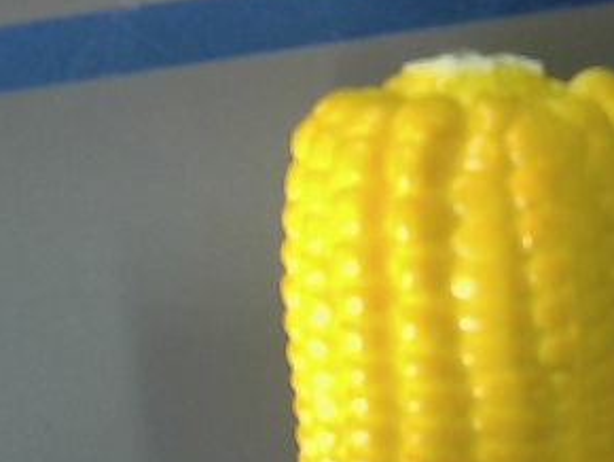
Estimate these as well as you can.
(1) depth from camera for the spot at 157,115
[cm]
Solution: It's about 15.6 cm away.
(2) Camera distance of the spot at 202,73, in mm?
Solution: Its depth is about 154 mm.
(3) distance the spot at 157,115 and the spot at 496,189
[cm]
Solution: Around 6.4 cm.
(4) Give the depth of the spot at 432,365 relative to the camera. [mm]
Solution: About 115 mm from the camera.
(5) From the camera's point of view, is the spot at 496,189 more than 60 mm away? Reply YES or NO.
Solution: YES
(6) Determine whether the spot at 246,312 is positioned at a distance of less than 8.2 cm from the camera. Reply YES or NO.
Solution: NO
